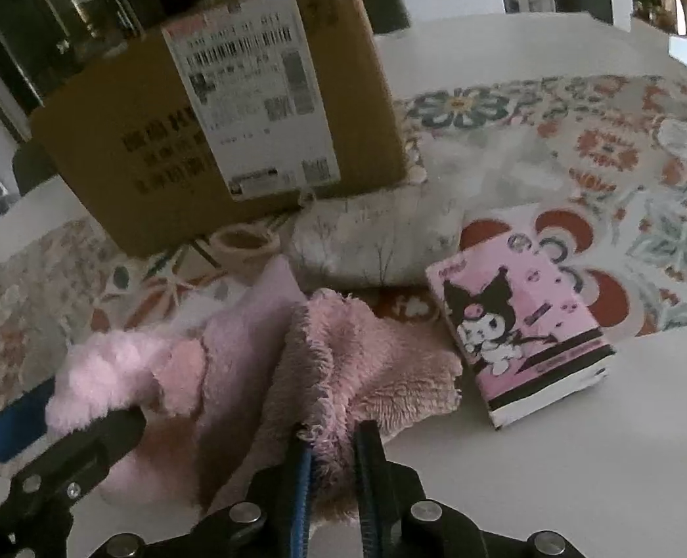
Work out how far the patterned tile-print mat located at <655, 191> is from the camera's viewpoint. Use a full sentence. The z-distance from the camera to the patterned tile-print mat located at <655, 191> is 19.6 centimeters.
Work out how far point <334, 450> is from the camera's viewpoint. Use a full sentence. The z-distance from the camera to point <334, 450> is 10.3 centimeters.
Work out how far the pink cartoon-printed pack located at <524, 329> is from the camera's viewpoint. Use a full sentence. The z-distance from the camera to the pink cartoon-printed pack located at <524, 329> is 13.6 centimeters.
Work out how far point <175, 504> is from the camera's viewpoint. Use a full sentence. The z-distance from the camera to point <175, 504> is 15.6 centimeters.
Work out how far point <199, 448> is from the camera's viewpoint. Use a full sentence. The z-distance from the camera to point <199, 448> is 12.3 centimeters.
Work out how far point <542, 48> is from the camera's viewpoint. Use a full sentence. The z-distance from the camera to point <542, 48> is 38.5 centimeters.
